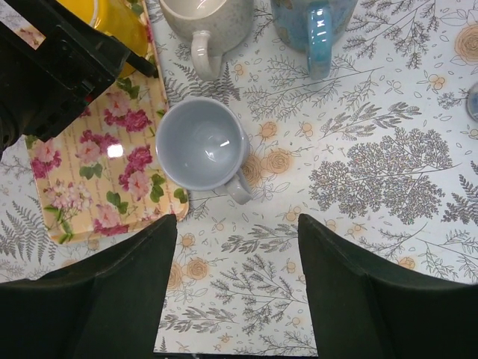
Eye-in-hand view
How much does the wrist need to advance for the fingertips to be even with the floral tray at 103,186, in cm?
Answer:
16.7
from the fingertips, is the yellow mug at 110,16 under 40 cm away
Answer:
Yes.
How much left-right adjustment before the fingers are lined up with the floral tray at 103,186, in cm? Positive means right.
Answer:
-18.2
